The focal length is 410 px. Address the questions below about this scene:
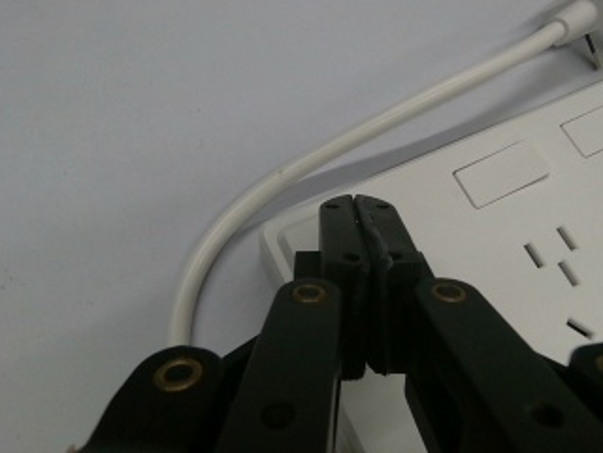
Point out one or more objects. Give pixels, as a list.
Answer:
- white cord (304, 170)

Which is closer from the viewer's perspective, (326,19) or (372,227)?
(372,227)

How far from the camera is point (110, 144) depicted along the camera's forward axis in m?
0.153

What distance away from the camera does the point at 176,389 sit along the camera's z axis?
0.190 feet

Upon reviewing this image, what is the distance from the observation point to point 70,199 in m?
0.146

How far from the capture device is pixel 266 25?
0.174 m

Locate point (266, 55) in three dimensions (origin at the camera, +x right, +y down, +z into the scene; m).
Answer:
(-0.014, -0.070, 0.169)

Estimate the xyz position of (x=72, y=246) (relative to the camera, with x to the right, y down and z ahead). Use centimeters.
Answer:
(-7.6, 0.7, 14.0)

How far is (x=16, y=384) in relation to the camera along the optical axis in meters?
0.126

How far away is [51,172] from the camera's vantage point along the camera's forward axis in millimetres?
149

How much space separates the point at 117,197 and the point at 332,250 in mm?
96

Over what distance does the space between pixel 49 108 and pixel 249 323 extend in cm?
11.0

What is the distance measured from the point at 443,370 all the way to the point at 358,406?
1.31 inches

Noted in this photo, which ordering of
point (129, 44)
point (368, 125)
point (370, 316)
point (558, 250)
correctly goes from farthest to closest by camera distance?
point (129, 44) > point (368, 125) > point (558, 250) > point (370, 316)

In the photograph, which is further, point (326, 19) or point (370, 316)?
point (326, 19)

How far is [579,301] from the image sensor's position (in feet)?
0.369

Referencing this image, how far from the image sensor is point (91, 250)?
5.51 inches
